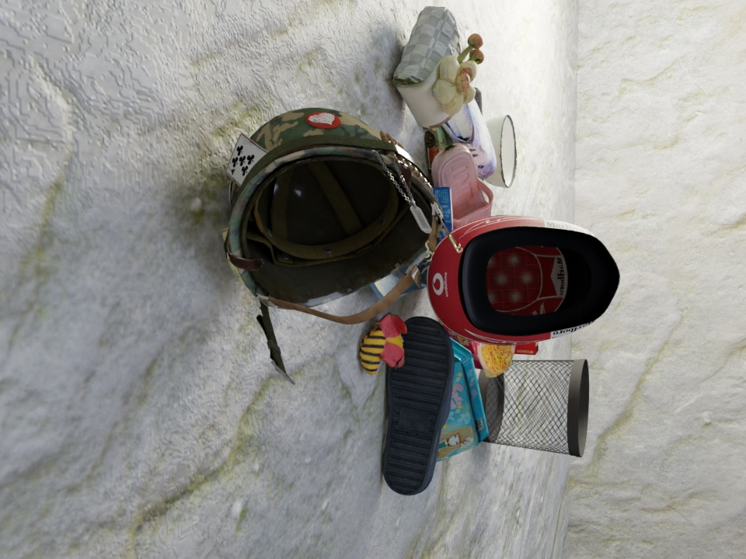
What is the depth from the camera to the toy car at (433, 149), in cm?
121.5
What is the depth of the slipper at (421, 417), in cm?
107.6
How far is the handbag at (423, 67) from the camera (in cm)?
108.0
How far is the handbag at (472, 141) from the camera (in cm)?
126.5
